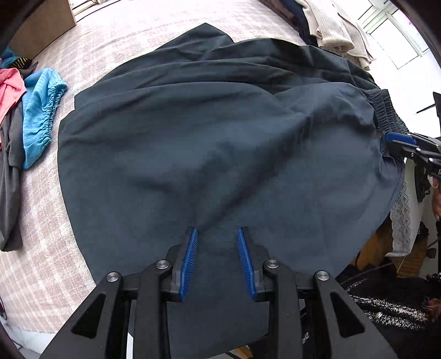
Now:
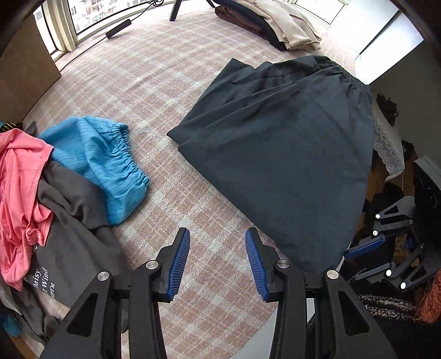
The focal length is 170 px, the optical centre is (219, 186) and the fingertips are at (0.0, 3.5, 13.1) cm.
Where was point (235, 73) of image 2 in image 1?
[198, 41]
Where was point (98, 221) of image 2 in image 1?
[13, 161]
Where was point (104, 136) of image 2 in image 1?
[47, 91]
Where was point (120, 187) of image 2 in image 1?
[28, 140]
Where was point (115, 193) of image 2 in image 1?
[24, 143]
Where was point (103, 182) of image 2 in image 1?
[22, 132]
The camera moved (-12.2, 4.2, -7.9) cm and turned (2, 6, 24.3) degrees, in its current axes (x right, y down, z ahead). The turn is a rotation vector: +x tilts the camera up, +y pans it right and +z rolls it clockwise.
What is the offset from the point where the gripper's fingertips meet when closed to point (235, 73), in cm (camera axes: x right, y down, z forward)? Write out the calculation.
In image 1: (198, 41)
Lens distortion: too large to triangulate
Depth by eye ≈ 20.5 cm
Right of the camera ≈ 2.4 cm
Down from the camera ≈ -16.3 cm
From the fingertips = (right, down, depth) - fingertips = (2.4, -16.3, 20.5) - (0.0, 3.5, 13.1) = (2.4, -19.8, 7.4) cm
Would closing now pinch that exact spot? no
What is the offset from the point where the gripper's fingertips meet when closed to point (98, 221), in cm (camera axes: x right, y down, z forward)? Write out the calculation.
In image 1: (13, 161)
Lens distortion: too large to triangulate
Depth by eye ≈ 12.8 cm
Right of the camera ≈ -11.3 cm
Down from the camera ≈ 3.3 cm
From the fingertips = (right, down, depth) - fingertips = (-11.3, 3.3, 12.8) - (0.0, 3.5, 13.1) = (-11.3, -0.2, -0.3) cm
Would closing now pinch that exact spot? no
